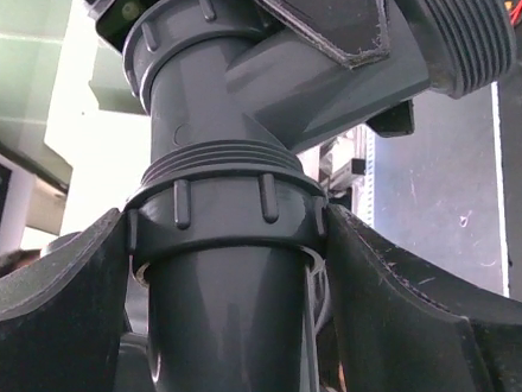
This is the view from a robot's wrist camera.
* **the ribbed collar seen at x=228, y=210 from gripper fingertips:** 2 cm
